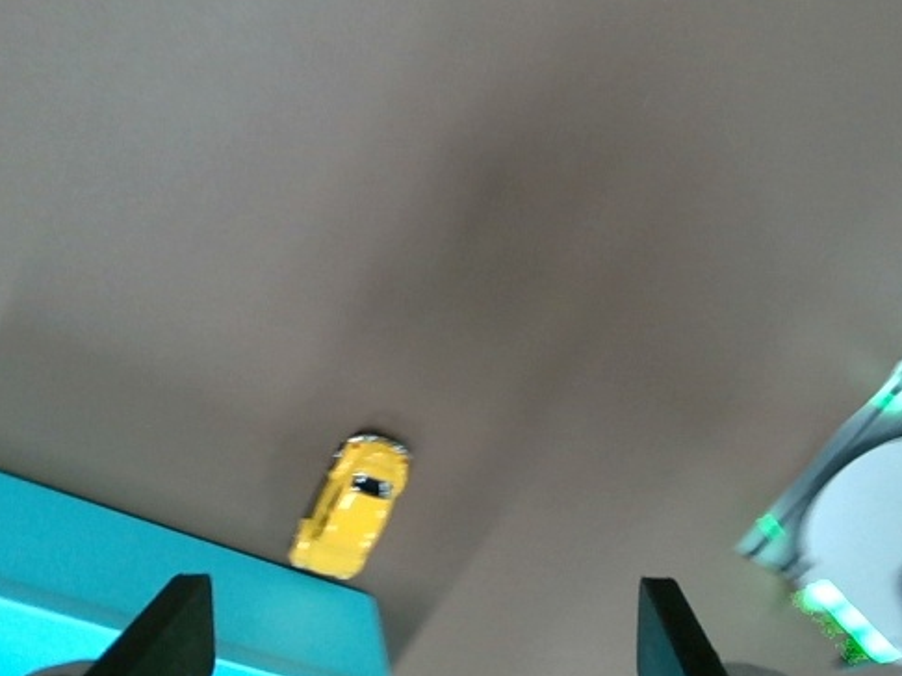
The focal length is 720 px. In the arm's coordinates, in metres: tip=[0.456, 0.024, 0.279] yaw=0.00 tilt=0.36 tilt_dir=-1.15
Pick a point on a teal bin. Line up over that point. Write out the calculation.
Teal bin: at (8, 578)
Where the gripper would land: (380, 233)
Offset right in the picture ≈ -0.205 m
Offset up in the picture ≈ -0.143 m
Picture right, in the arm's axes = (cos(yaw), sin(yaw)) = (cos(0.00), sin(0.00)) = (1.000, 0.000)
Picture up, in the arm's axes = (-sin(yaw), cos(yaw)) = (0.000, 1.000)
Move = offset right * picture right + offset up * picture up = -0.205 * (1.000, 0.000) + (-0.143) * (0.000, 1.000) = (-0.205, -0.143) m
New position = tip + move = (0.456, 0.024) + (-0.205, -0.143) = (0.251, -0.119) m
Distance to move = sqrt((-0.205)^2 + (-0.143)^2) = 0.250 m
Lined up to begin with (within 0.02 m)? 0.250 >= 0.02, so no
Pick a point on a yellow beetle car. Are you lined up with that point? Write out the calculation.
Yellow beetle car: at (370, 472)
Where the gripper would land: (380, 233)
Offset right in the picture ≈ -0.018 m
Offset up in the picture ≈ -0.146 m
Picture right, in the arm's axes = (cos(yaw), sin(yaw)) = (cos(0.00), sin(0.00)) = (1.000, 0.000)
Picture up, in the arm's axes = (-sin(yaw), cos(yaw)) = (0.000, 1.000)
Move = offset right * picture right + offset up * picture up = -0.018 * (1.000, 0.000) + (-0.146) * (0.000, 1.000) = (-0.018, -0.146) m
New position = tip + move = (0.456, 0.024) + (-0.018, -0.146) = (0.438, -0.122) m
Distance to move = sqrt((-0.018)^2 + (-0.146)^2) = 0.147 m
Lined up (within 0.02 m)? 0.147 >= 0.02, so no
